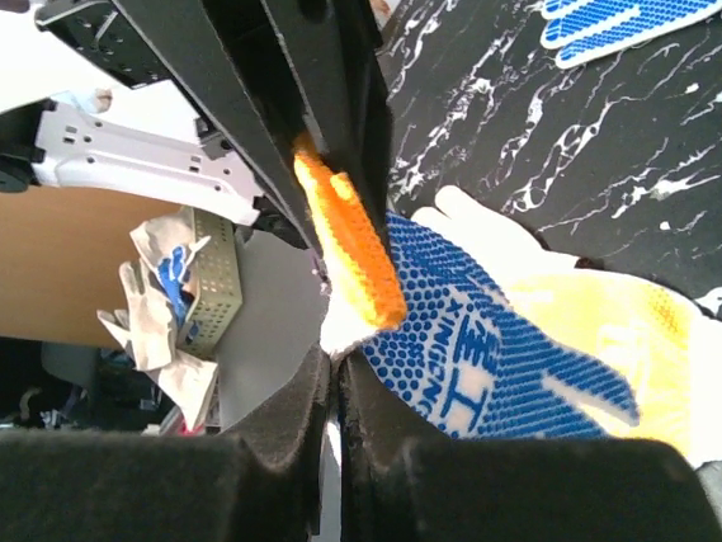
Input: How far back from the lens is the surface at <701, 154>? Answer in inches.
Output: Depth: 12.3 in.
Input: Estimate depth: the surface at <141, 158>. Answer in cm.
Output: 44.0 cm, roughly.
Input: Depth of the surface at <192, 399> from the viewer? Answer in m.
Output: 0.814 m or so.
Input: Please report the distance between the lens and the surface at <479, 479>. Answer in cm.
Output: Estimated at 3.1 cm.
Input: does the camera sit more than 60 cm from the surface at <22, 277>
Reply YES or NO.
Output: YES
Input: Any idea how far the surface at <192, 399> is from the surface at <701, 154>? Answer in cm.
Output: About 75.7 cm.
